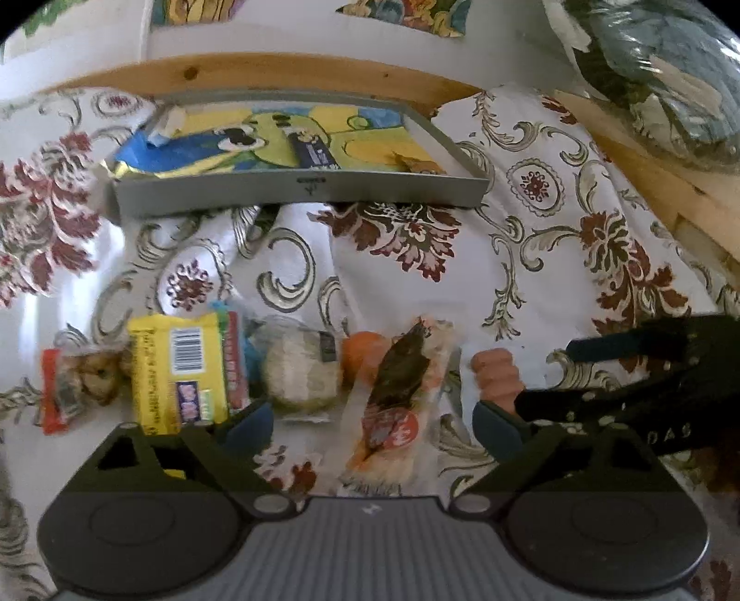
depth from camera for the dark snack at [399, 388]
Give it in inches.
6.9 inches
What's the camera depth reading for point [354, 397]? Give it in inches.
7.1 inches
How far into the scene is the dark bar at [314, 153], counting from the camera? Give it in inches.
12.3 inches
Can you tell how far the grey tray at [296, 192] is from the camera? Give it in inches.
10.4 inches
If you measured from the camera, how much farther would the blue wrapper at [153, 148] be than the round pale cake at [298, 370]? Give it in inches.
3.0 inches
